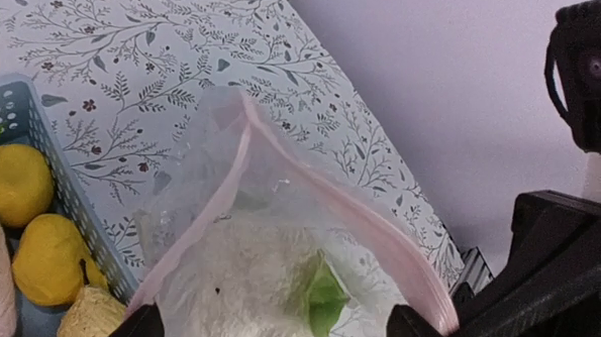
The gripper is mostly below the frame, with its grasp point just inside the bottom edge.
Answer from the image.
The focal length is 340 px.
Laterally, the yellow lemon at <18, 192> lies away from the gripper tips by 20.7 cm to the left.
Laterally, the light-blue basket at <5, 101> lies away from the gripper tips by 24.3 cm to the left.
